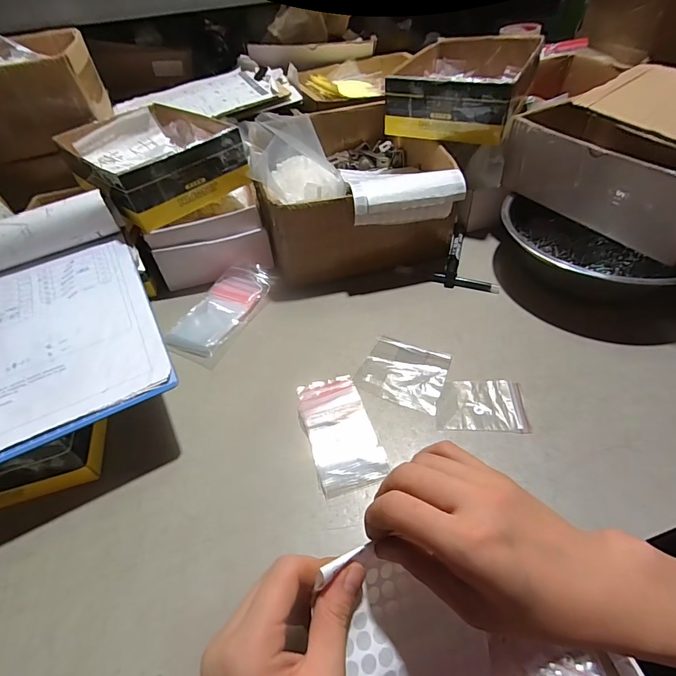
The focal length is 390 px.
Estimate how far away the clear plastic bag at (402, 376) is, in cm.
42.8
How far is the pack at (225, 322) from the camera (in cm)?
49.9
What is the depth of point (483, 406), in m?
0.389
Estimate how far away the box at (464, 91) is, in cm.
62.1
